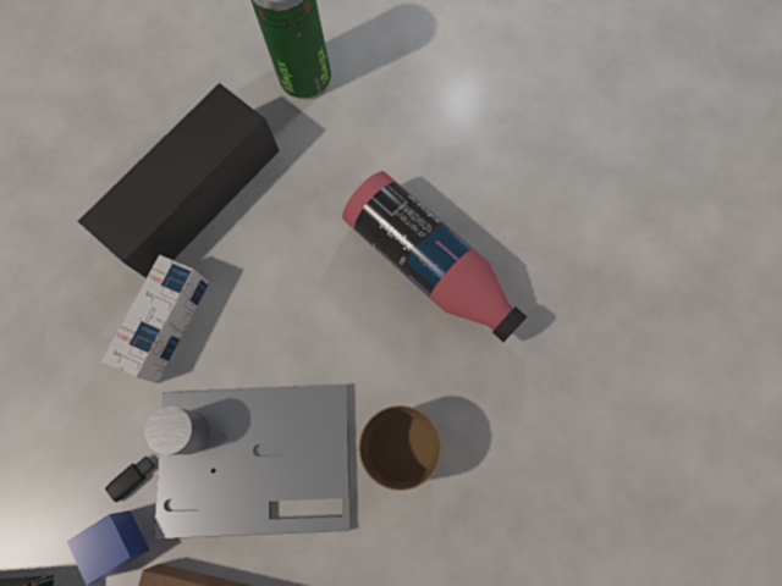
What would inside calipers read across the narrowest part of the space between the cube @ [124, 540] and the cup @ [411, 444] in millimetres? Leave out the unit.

192

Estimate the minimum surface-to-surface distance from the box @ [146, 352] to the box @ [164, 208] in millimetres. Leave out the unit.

9

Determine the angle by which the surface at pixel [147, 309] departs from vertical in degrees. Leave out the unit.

90

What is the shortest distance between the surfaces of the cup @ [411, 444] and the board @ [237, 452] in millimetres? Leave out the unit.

16

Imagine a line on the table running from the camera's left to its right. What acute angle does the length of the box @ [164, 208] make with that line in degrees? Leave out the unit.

50

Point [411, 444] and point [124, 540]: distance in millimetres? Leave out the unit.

237

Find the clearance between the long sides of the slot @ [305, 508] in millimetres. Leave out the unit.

14

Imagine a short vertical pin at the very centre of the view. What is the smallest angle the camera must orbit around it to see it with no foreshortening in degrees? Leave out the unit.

75

